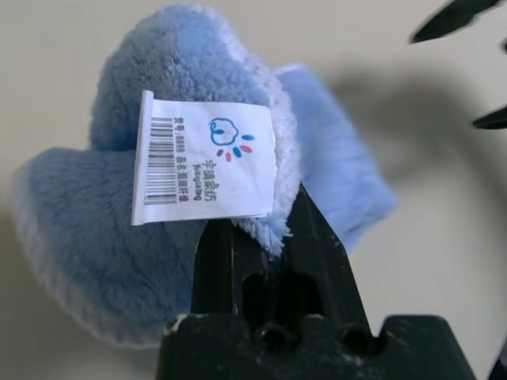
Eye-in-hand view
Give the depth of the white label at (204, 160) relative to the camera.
about 10.4 cm

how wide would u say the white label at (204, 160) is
about 3.7 cm

